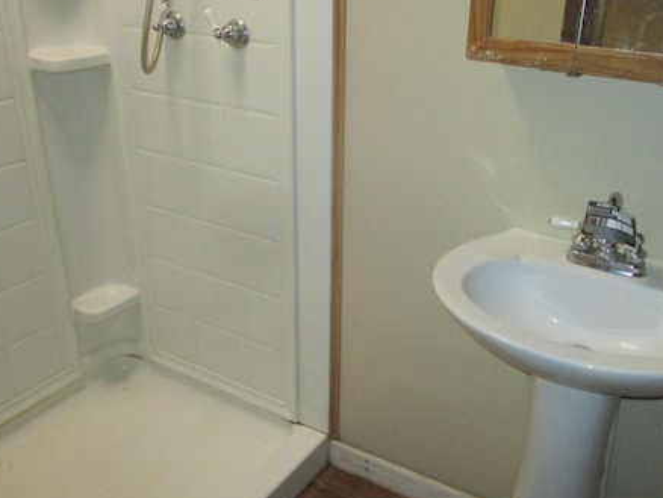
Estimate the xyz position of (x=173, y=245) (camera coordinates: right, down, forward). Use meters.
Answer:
(-0.44, -0.01, 1.85)

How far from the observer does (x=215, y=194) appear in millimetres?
1692

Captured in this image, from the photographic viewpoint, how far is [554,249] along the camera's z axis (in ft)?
3.99

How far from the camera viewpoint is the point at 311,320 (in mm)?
1665

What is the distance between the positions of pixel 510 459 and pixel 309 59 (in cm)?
103

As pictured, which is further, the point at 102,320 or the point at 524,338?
the point at 102,320

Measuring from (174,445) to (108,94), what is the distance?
98 cm

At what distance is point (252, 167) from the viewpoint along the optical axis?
159cm

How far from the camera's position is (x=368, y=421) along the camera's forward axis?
1701mm

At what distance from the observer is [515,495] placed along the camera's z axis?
1243 mm

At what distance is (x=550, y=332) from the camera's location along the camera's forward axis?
118cm

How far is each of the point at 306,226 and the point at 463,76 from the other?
54 centimetres

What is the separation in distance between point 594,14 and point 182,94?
1007 millimetres

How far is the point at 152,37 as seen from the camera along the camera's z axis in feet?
5.34

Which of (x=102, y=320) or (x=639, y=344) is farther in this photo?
(x=102, y=320)

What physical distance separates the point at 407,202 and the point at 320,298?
1.22 feet

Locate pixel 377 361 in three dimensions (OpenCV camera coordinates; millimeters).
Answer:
(118, 283, 1609)

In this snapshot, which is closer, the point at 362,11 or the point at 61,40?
the point at 362,11

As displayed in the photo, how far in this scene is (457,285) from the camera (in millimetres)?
1068

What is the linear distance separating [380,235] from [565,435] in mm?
602

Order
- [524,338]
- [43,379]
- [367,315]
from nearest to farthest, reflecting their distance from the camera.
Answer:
[524,338] < [367,315] < [43,379]

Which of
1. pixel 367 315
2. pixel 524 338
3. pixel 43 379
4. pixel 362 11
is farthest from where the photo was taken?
pixel 43 379

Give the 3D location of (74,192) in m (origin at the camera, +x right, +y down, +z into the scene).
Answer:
(-0.73, -0.16, 1.89)
